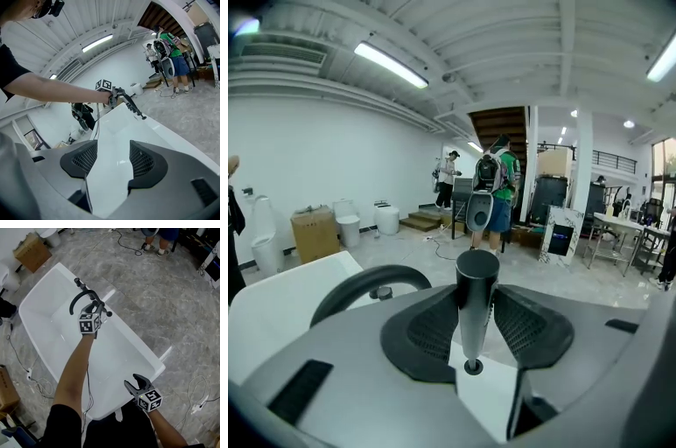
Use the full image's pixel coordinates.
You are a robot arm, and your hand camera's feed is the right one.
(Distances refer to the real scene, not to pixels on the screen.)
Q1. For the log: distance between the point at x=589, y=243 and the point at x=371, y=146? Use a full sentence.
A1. Measured point to point, the point at x=589, y=243 and the point at x=371, y=146 are 4.66 m apart.

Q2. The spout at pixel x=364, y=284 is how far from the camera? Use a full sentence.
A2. Seen from the camera, the spout at pixel x=364, y=284 lies at a depth of 0.12 m.

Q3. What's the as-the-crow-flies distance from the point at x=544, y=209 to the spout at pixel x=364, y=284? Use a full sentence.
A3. The segment joining the point at x=544, y=209 and the spout at pixel x=364, y=284 has a length of 2.61 m.

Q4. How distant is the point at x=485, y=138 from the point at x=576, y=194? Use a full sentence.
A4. The real-world distance between the point at x=576, y=194 and the point at x=485, y=138 is approximately 2.64 m.

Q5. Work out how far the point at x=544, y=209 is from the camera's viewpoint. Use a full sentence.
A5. The camera depth at the point at x=544, y=209 is 2.02 m.

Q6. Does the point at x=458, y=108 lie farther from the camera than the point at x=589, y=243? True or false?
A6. true

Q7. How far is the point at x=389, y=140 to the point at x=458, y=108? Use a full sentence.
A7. distance from the point at x=389, y=140 to the point at x=458, y=108 is roughly 1.63 m

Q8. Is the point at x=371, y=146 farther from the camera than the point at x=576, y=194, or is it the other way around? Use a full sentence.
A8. Of the point at x=371, y=146 and the point at x=576, y=194, the more distant from the viewpoint is the point at x=371, y=146.

